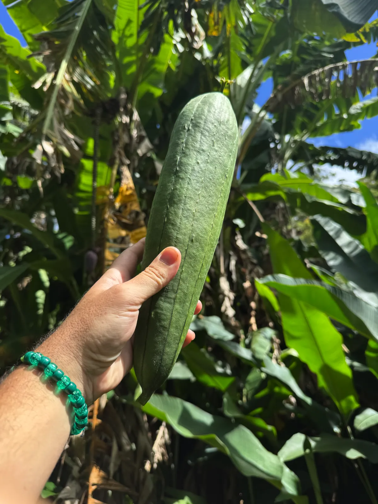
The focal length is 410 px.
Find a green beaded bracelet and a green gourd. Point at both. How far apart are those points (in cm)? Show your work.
Green beaded bracelet: pixel (62, 386), depth ~ 35.8 cm
Green gourd: pixel (184, 229), depth ~ 36.8 cm
Offset in the image plane ~ 17.3 cm
Depth offset = 36.8 - 35.8 = 1.0 cm
Distance = sqrt(offset in the image plane**2 + depth offset**2) = sqrt(17.3**2 + 1.0**2) = 17.3 cm
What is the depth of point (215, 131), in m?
0.397
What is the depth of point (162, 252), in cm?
36.1
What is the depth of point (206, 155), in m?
0.387
